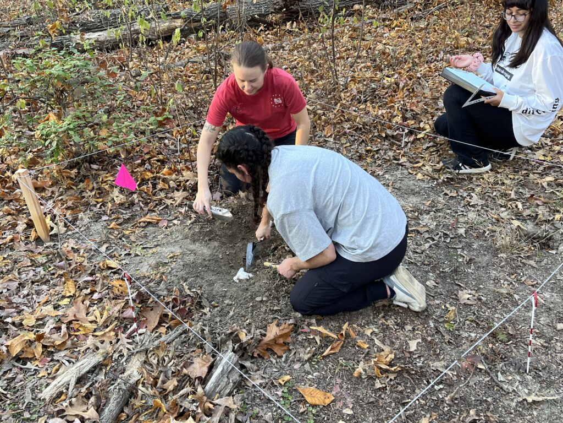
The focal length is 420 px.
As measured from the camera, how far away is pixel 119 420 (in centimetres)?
219

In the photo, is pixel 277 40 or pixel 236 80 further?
pixel 277 40

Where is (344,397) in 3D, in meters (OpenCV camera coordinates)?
(0.34, 1.01, 2.30)

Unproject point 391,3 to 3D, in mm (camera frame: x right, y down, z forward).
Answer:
(2182, -4129, 8430)

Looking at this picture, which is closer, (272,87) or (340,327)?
(340,327)

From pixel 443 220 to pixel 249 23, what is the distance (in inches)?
230

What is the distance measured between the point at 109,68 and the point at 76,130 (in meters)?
1.47

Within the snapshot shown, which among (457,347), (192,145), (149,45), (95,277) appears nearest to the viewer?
(457,347)

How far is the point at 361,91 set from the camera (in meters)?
5.52

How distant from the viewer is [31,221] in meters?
3.59

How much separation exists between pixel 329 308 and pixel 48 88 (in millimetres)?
3480

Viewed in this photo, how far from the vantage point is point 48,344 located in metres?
2.56

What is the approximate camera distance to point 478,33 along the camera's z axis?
23.3ft

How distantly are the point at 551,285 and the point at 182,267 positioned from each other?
2606mm

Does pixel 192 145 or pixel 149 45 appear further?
pixel 149 45

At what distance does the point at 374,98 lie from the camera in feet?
17.7

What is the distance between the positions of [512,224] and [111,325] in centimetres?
308

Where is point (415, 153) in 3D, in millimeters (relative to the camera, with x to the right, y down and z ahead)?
(1412, -612, 4469)

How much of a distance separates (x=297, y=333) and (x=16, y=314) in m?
1.83

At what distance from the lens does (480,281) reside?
298 cm

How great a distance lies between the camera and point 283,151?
2.26 meters

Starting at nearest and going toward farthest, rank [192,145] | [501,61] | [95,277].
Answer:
[95,277]
[501,61]
[192,145]

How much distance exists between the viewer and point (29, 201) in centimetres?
313
